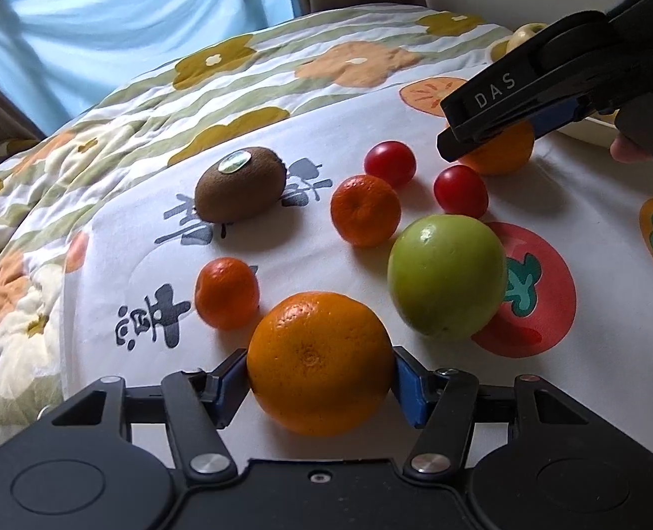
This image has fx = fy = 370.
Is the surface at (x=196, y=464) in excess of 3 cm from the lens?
Yes.

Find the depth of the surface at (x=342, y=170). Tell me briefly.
It's 26.1 cm away.

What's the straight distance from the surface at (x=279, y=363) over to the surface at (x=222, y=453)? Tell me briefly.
roughly 5.6 cm

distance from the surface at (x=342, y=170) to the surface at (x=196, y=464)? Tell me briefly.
Around 23.0 cm, point to point.

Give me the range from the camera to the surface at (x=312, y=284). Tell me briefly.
It's about 20.5 cm away.

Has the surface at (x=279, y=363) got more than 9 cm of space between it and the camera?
Yes.

